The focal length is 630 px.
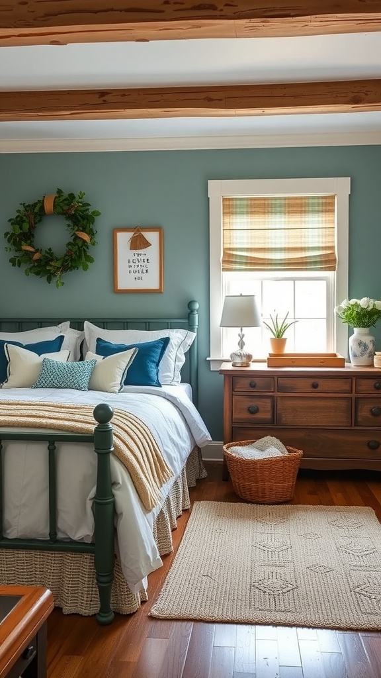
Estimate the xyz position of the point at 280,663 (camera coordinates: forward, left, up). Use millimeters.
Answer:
(2170, -312, -1120)

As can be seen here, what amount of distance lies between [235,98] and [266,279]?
4.87 feet

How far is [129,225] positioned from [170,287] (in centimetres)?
58

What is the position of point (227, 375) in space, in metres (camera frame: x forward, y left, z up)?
(4.34, -0.25, -0.25)

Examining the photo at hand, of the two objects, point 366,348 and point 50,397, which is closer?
point 50,397

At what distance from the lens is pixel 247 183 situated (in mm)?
4785

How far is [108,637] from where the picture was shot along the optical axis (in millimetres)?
2340

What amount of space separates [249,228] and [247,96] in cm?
116

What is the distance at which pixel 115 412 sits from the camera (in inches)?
121

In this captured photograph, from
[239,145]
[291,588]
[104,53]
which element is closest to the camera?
[291,588]

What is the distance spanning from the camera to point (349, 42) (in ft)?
10.5

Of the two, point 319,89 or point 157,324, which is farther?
point 157,324

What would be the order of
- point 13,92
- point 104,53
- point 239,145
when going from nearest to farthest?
point 104,53, point 13,92, point 239,145

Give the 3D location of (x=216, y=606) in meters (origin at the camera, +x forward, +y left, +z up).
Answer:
(2.55, -0.11, -1.09)

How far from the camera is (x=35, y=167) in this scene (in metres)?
4.98

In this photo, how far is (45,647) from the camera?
1515 millimetres

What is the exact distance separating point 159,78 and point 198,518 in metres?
2.61

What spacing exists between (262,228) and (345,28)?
205cm

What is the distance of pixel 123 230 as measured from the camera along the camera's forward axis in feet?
16.1

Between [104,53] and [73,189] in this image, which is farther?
[73,189]

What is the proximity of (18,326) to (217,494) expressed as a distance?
83.8 inches

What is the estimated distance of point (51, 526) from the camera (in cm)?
251

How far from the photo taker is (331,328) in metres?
4.84
